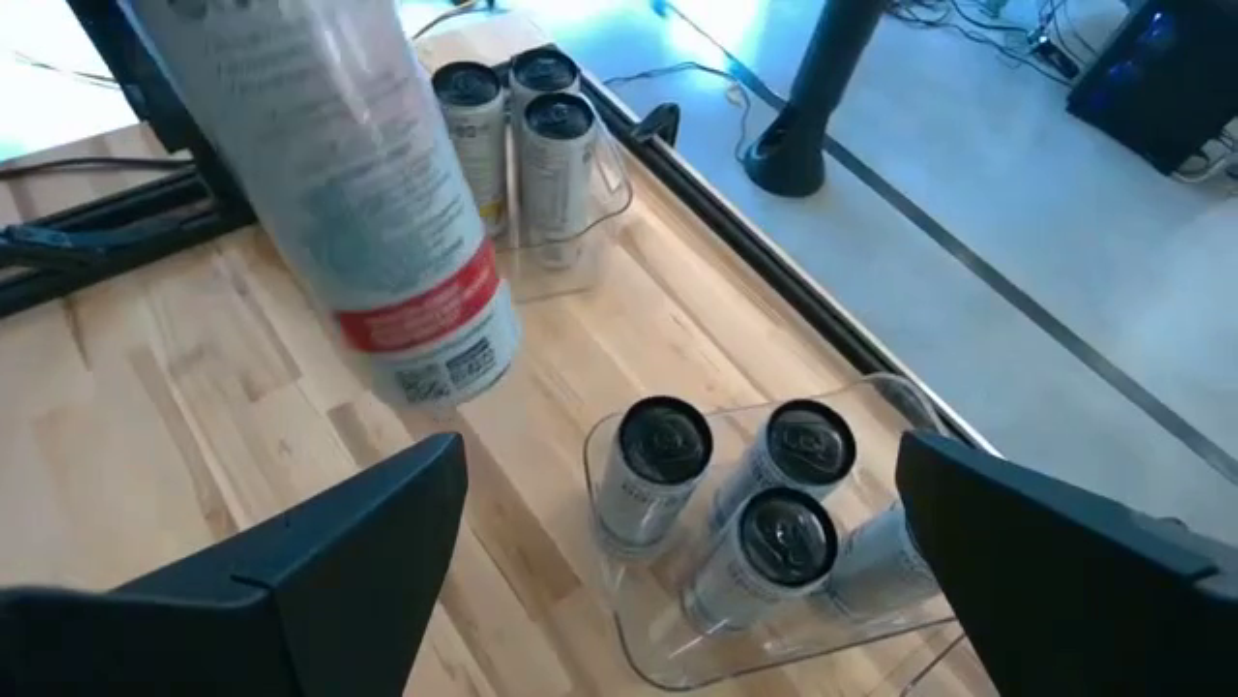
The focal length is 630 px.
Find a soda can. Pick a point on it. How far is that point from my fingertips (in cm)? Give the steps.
Where the fingertips would meet: at (690, 454), depth ≈ 10.9 cm
Soda can: at (664, 438), depth ≈ 35.3 cm
Ahead = object depth - fingertip depth = 35.3 - 10.9 = 24.4 cm
Right of the fingertips ≈ 0.9 cm
Down from the fingertips ≈ 3.2 cm
Straight-line distance = √(ahead² + right² + down²) = √(24.4² + 0.9² + 3.2²) = 24.6 cm
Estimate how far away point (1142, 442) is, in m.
1.61
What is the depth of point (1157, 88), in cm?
217.4
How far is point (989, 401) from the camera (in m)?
1.62
